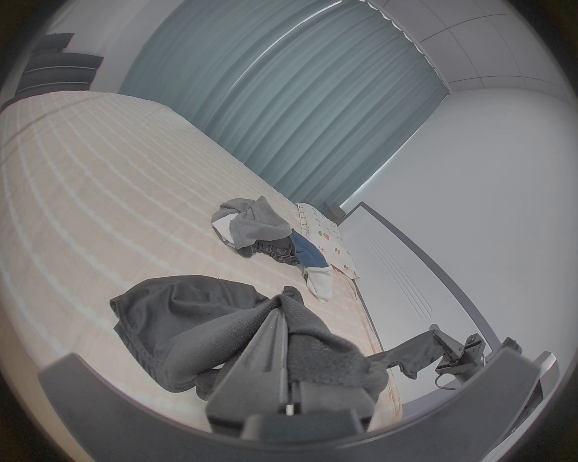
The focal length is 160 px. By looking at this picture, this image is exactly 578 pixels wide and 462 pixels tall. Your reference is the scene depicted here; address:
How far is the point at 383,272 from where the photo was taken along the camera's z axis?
2.604ft

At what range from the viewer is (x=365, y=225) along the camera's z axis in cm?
116.2

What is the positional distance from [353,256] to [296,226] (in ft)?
1.551

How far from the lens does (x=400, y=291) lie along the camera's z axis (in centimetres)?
64.6

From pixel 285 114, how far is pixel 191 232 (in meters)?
1.485

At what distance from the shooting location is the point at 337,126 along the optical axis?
1.345 metres

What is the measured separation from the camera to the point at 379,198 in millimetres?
1249

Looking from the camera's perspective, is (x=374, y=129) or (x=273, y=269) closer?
(x=273, y=269)

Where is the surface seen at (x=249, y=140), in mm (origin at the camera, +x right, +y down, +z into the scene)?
(-392, -911, 1407)

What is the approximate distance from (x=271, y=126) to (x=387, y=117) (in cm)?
123.9

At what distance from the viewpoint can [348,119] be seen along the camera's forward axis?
1.305 m

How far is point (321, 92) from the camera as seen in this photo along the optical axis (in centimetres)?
118.3

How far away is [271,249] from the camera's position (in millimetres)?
546

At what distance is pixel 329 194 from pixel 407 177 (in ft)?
2.726

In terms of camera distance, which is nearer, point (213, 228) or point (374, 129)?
point (213, 228)

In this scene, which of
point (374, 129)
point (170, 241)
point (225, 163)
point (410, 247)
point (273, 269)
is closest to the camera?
point (170, 241)

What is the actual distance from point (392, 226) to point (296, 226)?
65.2 cm

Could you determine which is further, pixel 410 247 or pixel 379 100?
pixel 379 100

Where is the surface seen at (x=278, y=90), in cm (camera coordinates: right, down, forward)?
(-10.3, -134.4, 117.7)

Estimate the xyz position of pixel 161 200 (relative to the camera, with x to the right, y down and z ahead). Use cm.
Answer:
(-34.9, -8.3, 35.1)

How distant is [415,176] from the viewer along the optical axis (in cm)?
101.2

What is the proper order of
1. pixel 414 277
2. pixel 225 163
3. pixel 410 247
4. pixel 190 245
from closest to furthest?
pixel 190 245 → pixel 414 277 → pixel 410 247 → pixel 225 163

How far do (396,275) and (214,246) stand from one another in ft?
2.839
